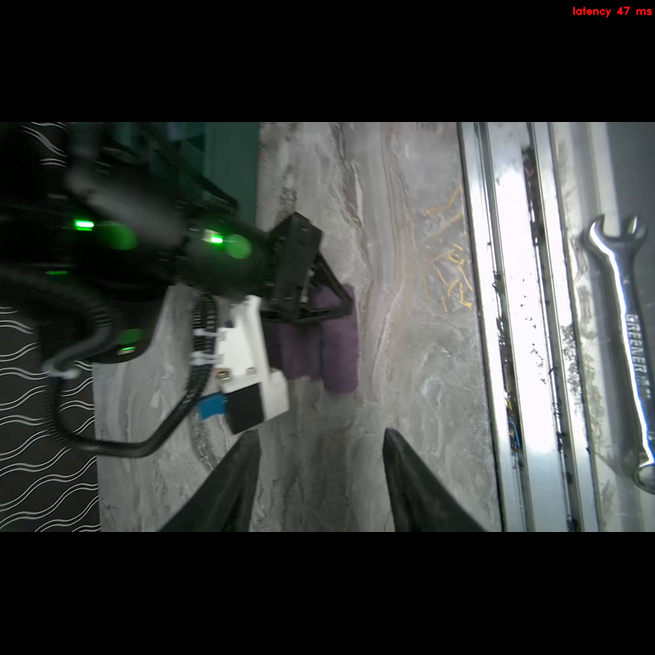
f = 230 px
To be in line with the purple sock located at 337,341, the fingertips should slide 0.019 meters right.
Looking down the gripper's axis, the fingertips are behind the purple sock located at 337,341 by 0.152 meters.
